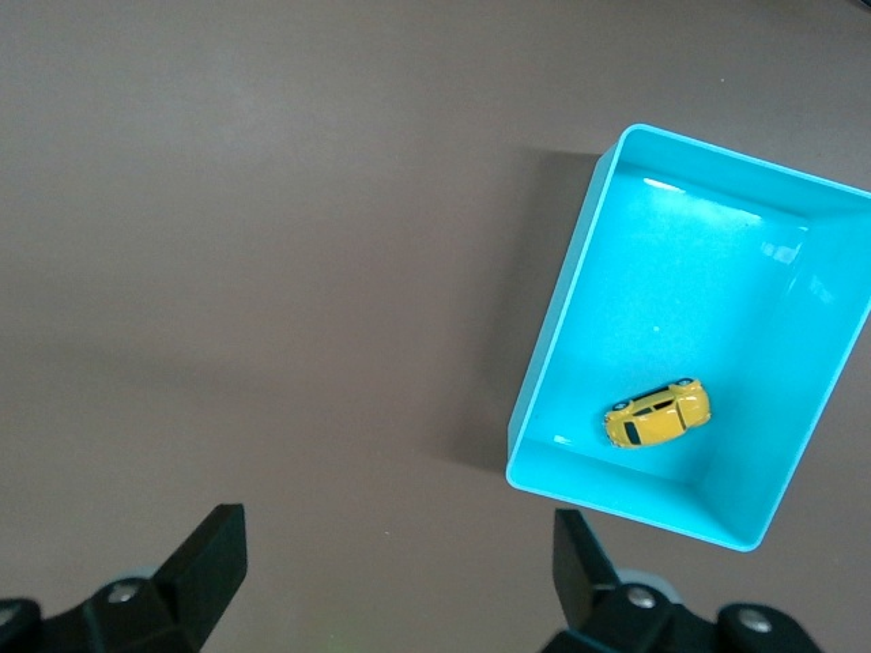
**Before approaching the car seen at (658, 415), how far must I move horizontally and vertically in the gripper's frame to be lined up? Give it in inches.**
Shift 9.1 inches to the right and 2.6 inches down.

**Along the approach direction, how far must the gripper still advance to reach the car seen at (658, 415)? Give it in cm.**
Roughly 34.7 centimetres ahead of the tips.

